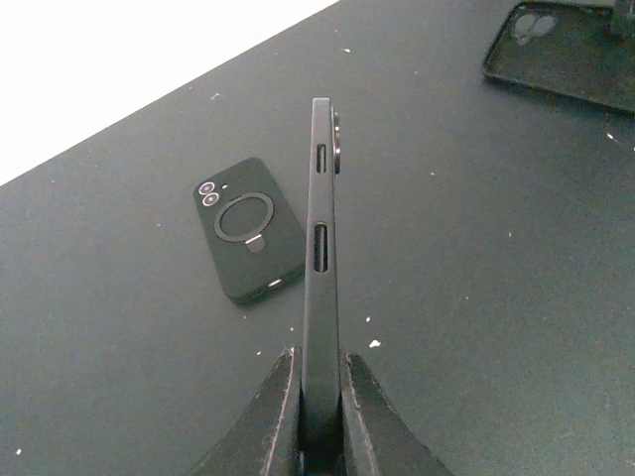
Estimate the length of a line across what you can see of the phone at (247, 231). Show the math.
Real size: about 7.3 cm
Edge pixels: (210, 250), (289, 210)
Size in pixels = sqrt((289 - 210)^2 + (250 - 210)^2) = 89 px
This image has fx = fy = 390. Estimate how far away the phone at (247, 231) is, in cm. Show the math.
Distance = focal length * real size / size in pixels = 390 * 7.3 / 89 = 32.0 cm
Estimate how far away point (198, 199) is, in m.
0.37
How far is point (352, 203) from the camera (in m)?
0.33
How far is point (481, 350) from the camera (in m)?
0.23
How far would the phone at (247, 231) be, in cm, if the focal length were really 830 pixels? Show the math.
Distance = focal length * real size / size in pixels = 830 * 7.3 / 89 = 68.1 cm
